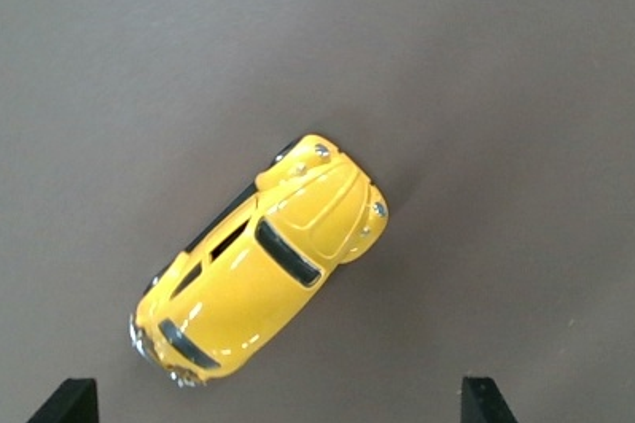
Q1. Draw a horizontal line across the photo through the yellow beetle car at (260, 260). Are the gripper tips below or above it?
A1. Below.

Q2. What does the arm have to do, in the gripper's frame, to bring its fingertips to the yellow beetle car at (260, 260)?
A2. 1.0 cm left, 2.4 cm up and 4.2 cm forward.

